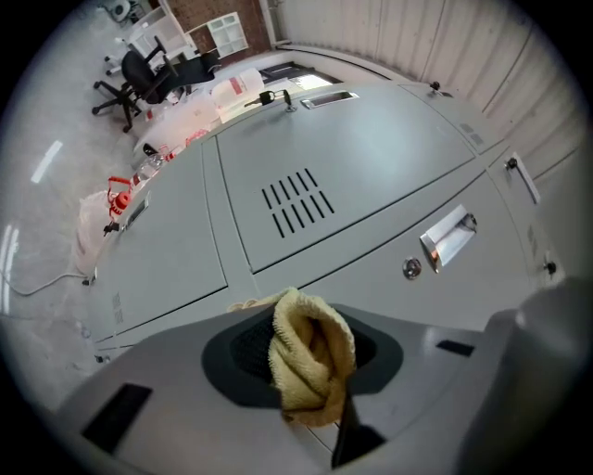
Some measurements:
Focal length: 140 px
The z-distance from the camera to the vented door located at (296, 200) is 0.144 m.
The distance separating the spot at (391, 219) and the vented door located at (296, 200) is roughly 0.099 m.
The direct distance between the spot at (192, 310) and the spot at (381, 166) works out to 0.280 m.
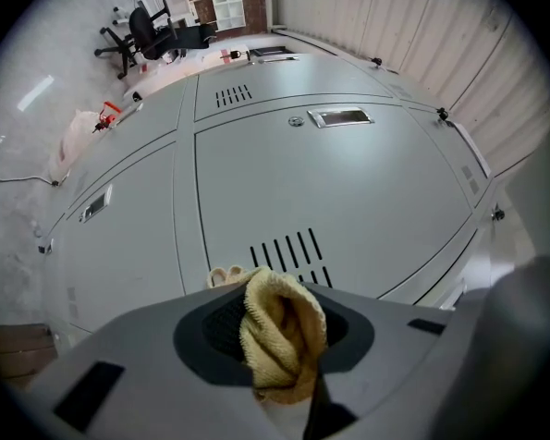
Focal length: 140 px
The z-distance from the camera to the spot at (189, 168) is 0.146 m.
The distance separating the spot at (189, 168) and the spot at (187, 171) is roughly 0.005 m.
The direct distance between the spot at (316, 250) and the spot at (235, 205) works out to 0.086 m.
